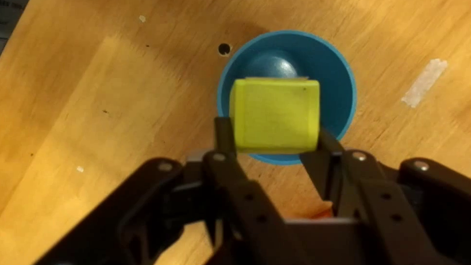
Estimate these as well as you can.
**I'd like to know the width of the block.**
3.8 cm.

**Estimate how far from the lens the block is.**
15.1 cm.

